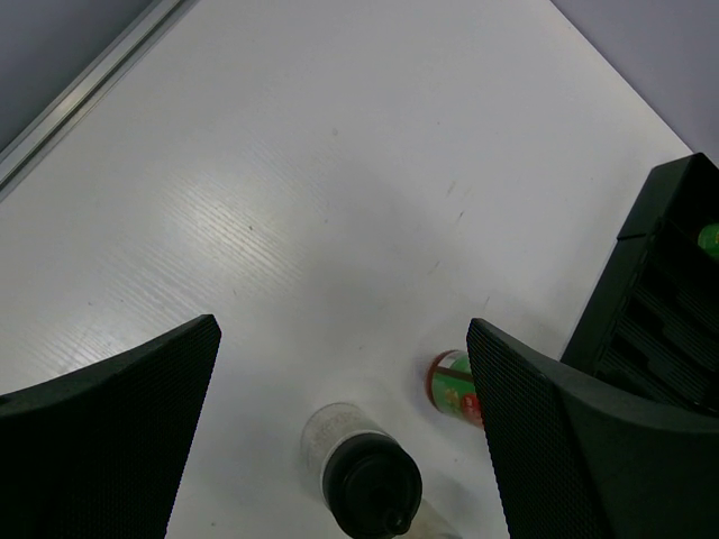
What side-to-side motion aligns the claw with the black lid (centimeters)? Answer in JSON. Use signs: + is right. -> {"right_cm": 1.4}
